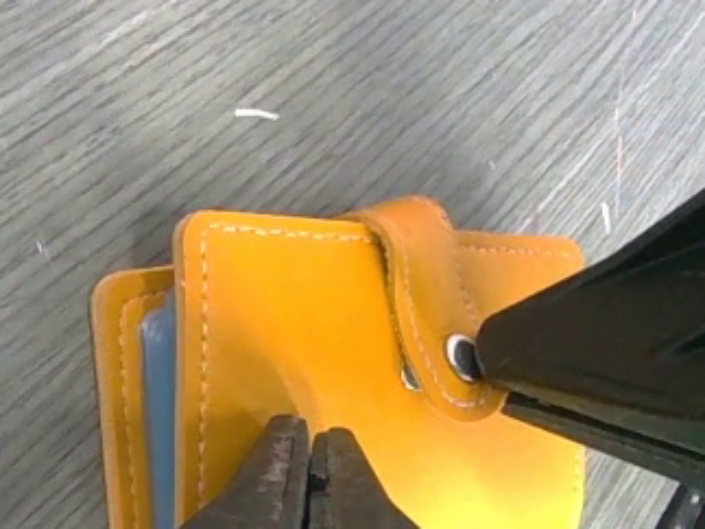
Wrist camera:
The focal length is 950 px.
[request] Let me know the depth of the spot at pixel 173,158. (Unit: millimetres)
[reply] Approximately 150 millimetres.
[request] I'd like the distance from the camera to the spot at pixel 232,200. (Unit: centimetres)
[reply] Somewhere near 15.9 centimetres.
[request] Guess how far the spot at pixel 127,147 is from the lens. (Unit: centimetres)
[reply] Close to 14.4 centimetres.
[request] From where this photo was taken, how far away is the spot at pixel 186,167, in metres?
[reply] I'd say 0.152 metres.
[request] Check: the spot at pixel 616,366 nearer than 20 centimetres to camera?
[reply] yep
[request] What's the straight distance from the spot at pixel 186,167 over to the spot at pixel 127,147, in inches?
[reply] My estimate is 0.4 inches.
